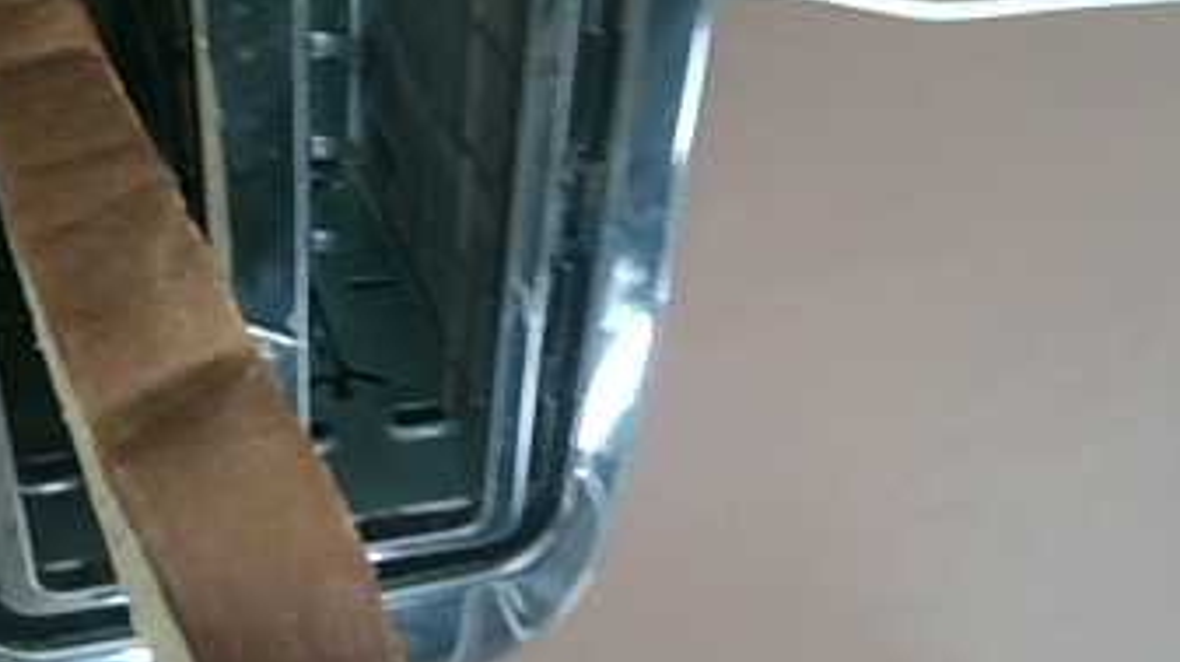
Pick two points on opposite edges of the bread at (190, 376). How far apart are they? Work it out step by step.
Physical span ≈ 2.1 cm
Opposite edges: (72, 422), (258, 351)
Apparent span = √((258 − 72)² + (422 − 351)²) = 199 px
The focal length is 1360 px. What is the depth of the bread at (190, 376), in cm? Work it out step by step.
Distance = focal length × physical span ÷ apparent span = 1360 × 2.1 ÷ 199 = 14.4 cm
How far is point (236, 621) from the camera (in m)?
0.133
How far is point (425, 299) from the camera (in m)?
0.302
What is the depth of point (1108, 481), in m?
0.624
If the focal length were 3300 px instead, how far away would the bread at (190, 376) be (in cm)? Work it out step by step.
Distance = focal length × physical span ÷ apparent span = 3300 × 2.1 ÷ 199 = 34.8 cm
